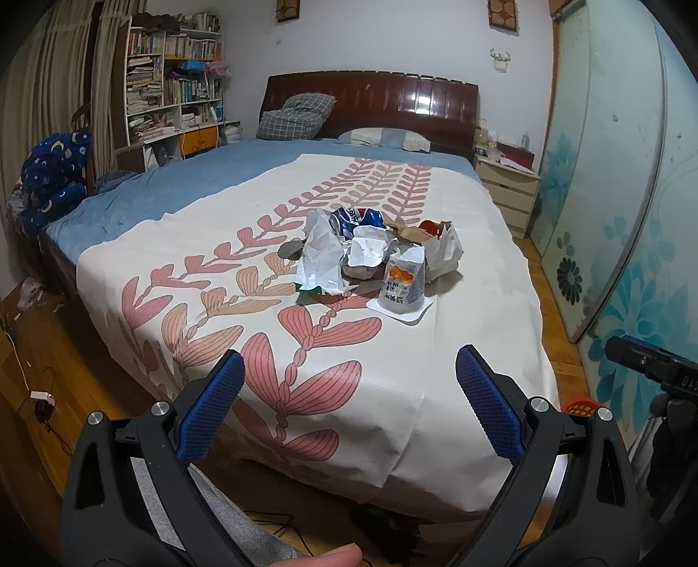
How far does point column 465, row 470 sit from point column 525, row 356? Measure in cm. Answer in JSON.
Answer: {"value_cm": 15.3}
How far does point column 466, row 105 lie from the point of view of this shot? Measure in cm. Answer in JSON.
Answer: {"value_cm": 155.3}
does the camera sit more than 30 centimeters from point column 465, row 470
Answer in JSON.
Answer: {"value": false}
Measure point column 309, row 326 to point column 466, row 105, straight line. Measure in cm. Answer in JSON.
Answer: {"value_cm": 208.2}
